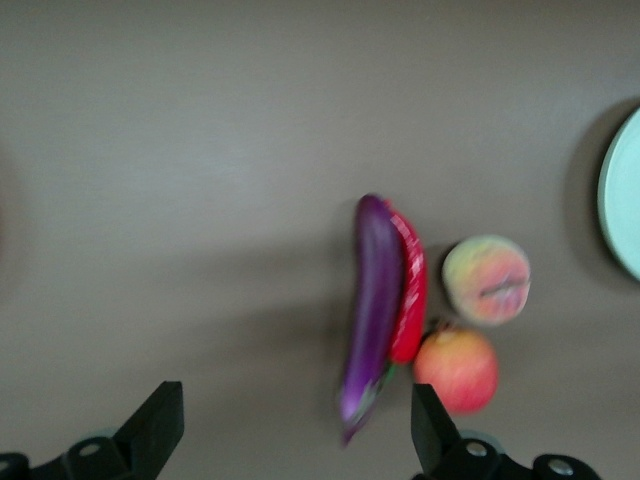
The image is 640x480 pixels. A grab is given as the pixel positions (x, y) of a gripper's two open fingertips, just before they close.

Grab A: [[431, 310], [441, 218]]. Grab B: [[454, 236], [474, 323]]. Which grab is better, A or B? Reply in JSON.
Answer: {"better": "B", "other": "slips"}

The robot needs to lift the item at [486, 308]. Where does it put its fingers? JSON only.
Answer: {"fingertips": [[463, 321], [492, 233]]}

